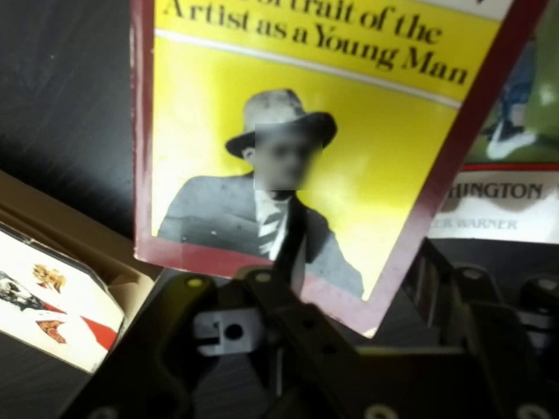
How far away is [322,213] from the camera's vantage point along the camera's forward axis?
0.492 feet

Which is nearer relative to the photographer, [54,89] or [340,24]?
[340,24]

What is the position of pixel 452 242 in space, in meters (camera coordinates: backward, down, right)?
(-0.183, 0.014, 0.074)

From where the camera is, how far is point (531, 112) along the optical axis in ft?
0.456

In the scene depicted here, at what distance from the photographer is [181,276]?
0.120m

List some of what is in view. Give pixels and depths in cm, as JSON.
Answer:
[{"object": "book", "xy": [297, 175], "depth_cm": 14.4}]

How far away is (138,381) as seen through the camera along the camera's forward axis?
8.4 cm

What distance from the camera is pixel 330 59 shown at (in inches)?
4.79

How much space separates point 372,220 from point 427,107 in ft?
0.137

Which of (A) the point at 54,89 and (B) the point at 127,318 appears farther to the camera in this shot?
(B) the point at 127,318

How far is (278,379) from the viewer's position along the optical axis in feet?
0.334

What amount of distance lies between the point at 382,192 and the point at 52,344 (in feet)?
0.686

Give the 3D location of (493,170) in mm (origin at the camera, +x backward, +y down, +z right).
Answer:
(-150, -14, 74)

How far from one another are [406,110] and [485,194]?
0.172 feet

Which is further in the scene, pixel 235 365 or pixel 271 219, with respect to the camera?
pixel 235 365

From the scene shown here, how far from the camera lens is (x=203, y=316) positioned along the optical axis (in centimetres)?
11.2

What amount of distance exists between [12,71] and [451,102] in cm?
16.3

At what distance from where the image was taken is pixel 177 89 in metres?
0.133
